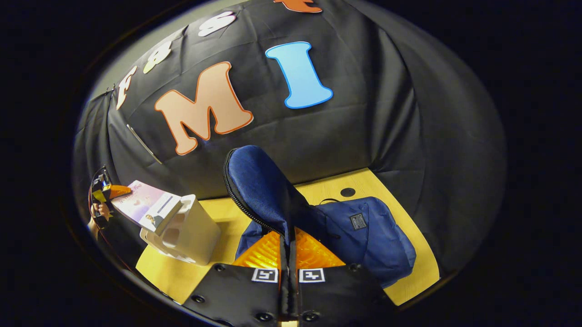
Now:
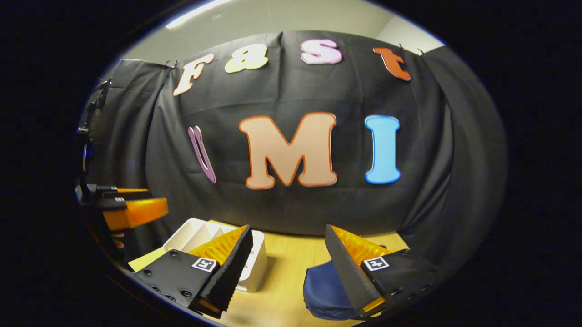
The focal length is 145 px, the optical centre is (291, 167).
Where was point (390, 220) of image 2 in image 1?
[348, 151]
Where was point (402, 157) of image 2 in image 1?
[326, 74]
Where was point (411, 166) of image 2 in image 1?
[345, 81]
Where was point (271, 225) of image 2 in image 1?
[222, 187]
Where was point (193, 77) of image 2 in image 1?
[125, 89]
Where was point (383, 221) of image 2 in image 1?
[336, 154]
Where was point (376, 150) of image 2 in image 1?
[288, 74]
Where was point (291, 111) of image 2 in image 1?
[191, 76]
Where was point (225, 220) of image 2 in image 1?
hidden
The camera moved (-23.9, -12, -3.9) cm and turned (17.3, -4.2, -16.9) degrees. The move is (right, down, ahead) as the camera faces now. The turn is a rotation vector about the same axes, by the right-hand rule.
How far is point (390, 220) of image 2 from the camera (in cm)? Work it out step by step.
Same point in image 1: (348, 151)
Lens distortion: too large to triangulate
Depth by eye ≈ 52.9 cm
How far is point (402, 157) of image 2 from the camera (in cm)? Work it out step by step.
Same point in image 1: (326, 74)
Lens distortion: too large to triangulate
Depth by eye ≈ 47.1 cm
